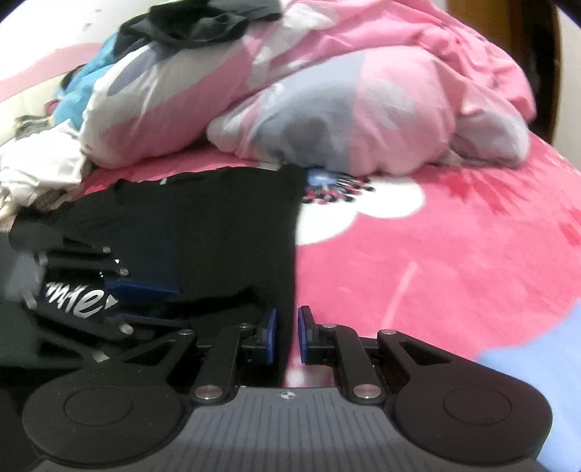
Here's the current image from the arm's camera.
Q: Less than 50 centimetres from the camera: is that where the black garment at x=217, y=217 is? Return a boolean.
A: True
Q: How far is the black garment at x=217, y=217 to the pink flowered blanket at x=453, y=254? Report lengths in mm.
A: Close to 206 millimetres.
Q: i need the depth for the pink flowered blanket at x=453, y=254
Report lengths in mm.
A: About 190 millimetres from the camera.
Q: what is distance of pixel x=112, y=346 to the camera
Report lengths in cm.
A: Roughly 10.8 centimetres from the viewpoint.
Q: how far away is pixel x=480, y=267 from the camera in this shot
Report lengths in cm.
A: The camera is 17.4 centimetres from pixel x=480, y=267.
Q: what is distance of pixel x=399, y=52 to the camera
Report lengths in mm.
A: Maybe 235 millimetres.
